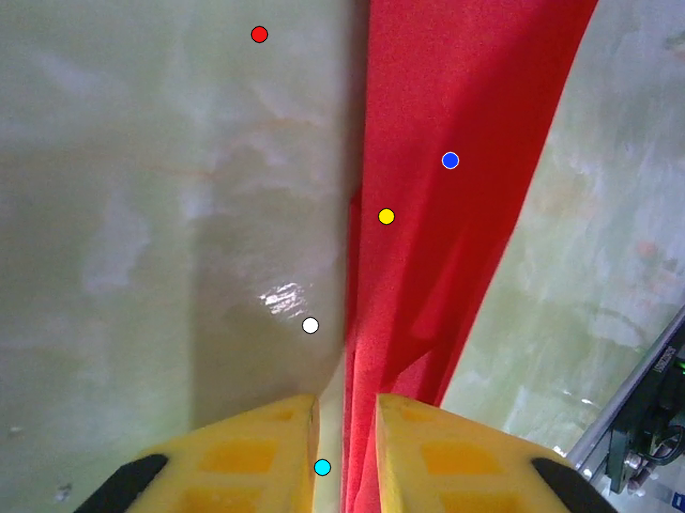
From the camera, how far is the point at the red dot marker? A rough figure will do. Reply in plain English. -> Seen from the camera, the point at the red dot marker lies at a depth of 7 cm.
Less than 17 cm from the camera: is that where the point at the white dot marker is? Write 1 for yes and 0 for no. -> 1
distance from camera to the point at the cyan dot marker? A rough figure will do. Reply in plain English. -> The image puts the point at the cyan dot marker at a depth of 10 cm.
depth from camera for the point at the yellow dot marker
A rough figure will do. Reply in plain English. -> The distance between the lens and the point at the yellow dot marker is 10 cm.
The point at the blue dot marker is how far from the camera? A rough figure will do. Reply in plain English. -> The point at the blue dot marker appears at a camera distance of 11 cm.
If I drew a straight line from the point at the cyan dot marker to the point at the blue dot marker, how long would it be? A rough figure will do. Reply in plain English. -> The real-world distance between the point at the cyan dot marker and the point at the blue dot marker is approximately 8 cm.
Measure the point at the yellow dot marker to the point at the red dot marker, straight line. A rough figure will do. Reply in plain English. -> The straight-line distance between the point at the yellow dot marker and the point at the red dot marker is 5 cm.
